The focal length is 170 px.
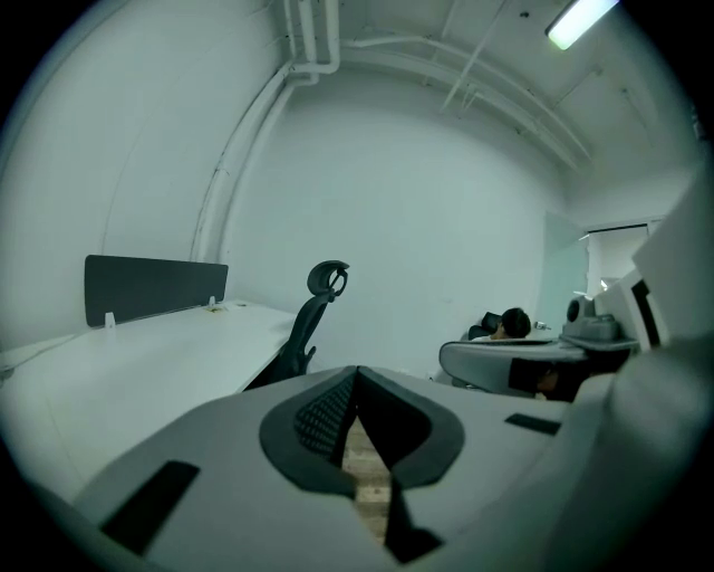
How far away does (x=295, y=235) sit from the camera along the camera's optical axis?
3.825 feet

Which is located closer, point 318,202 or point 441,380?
point 318,202

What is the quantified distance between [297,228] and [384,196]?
70.6cm

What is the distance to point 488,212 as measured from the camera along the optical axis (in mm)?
1269

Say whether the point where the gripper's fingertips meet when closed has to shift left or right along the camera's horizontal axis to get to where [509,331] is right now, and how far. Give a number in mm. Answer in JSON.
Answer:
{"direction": "right", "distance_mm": 955}

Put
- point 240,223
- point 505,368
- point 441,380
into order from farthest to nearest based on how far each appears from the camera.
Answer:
point 441,380
point 240,223
point 505,368

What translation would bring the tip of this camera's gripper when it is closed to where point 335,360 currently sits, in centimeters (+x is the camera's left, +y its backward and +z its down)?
(18.3, -116.5, 54.3)

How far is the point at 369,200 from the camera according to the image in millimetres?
1203

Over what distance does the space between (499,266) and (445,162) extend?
1073 mm

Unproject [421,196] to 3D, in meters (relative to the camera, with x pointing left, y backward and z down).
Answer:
(-0.518, -1.228, -0.726)

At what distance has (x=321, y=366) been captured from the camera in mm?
1272

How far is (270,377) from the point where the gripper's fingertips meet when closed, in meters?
0.717

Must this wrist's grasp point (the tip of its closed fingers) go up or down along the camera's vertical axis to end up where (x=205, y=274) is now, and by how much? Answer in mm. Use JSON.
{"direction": "up", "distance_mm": 117}

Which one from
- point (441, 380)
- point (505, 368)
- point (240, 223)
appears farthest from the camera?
point (441, 380)

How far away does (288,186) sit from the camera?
3.682ft

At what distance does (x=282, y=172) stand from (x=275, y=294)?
94.7 cm

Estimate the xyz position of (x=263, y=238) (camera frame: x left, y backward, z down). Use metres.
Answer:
(0.690, -1.132, -0.348)

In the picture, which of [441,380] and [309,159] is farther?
[441,380]

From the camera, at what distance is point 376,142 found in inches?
45.85

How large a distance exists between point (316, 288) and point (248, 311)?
2.055 feet

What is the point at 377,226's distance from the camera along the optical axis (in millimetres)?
1225

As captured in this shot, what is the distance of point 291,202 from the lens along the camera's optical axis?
44.85 inches

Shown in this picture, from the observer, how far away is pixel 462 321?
4.309ft

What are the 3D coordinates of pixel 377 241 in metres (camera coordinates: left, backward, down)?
(-0.153, -1.234, -0.327)

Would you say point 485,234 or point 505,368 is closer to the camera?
point 505,368

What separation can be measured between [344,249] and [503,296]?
60.79 inches

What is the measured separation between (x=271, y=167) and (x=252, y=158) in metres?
0.180
